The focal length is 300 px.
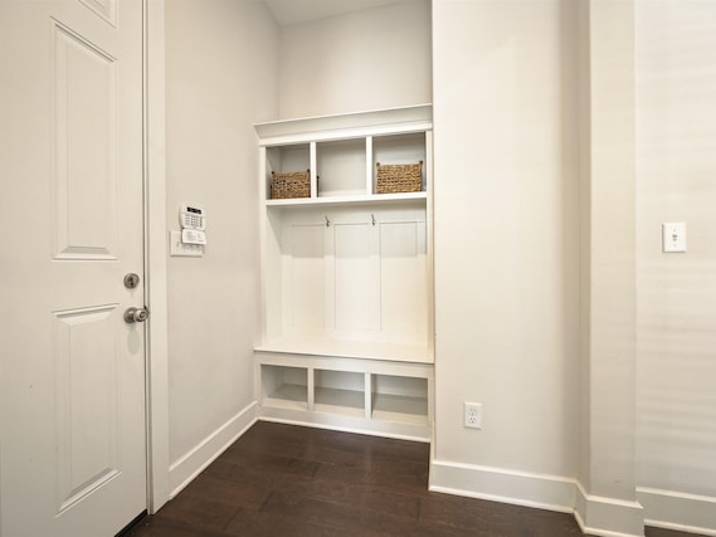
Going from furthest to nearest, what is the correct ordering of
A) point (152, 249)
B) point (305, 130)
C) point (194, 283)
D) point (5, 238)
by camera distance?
point (305, 130)
point (194, 283)
point (152, 249)
point (5, 238)

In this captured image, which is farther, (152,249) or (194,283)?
(194,283)

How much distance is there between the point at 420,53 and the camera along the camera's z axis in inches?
86.7

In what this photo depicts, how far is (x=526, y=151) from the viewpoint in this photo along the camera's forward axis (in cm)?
140

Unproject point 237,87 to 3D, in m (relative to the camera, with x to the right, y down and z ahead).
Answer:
(-0.78, -1.15, 1.87)

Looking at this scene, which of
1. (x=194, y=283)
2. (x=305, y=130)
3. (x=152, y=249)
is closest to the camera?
(x=152, y=249)

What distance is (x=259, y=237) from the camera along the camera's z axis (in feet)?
6.99

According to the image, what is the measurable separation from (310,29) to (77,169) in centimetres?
219

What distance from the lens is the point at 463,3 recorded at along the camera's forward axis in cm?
144

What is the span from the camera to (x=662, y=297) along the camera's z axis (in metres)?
1.31

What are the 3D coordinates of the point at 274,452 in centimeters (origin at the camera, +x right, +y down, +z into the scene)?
(-49, 107, 171)

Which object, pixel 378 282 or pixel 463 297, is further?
pixel 378 282

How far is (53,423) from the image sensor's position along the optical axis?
92cm

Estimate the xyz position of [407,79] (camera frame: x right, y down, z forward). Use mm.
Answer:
(356, -1401, 2235)

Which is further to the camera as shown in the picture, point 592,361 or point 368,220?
point 368,220

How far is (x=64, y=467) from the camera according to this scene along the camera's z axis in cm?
95

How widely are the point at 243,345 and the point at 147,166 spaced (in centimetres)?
118

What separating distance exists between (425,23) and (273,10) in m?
1.16

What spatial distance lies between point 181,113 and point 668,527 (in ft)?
9.28

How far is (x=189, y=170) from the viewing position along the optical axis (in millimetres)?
1477

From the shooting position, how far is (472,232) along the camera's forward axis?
4.76 feet

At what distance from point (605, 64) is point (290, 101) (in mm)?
2039

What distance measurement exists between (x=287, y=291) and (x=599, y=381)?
1975mm
